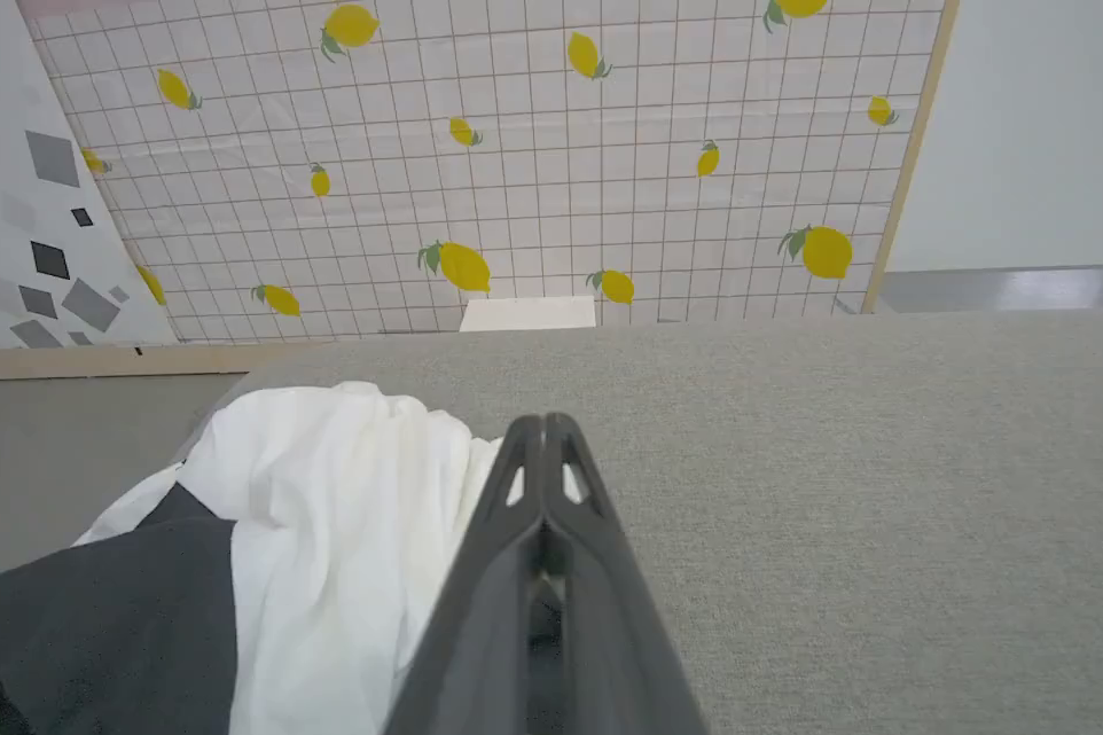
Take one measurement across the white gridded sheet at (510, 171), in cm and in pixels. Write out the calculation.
Physical size ≈ 121.1 cm
Opposite edges: (110, 171), (899, 171)
Size in the image = 899 − 110 = 789 px
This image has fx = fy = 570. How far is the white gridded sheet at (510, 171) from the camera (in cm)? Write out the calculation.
Distance from the camera = focal length × physical size ÷ size in the image = 570 × 121.1 ÷ 789 = 87.5 cm
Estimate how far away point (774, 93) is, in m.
0.77
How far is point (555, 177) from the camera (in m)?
0.85
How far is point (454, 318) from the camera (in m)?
1.01
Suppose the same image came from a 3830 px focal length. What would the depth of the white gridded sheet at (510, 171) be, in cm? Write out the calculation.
Distance from the camera = focal length × physical size ÷ size in the image = 3830 × 121.1 ÷ 789 = 587.8 cm
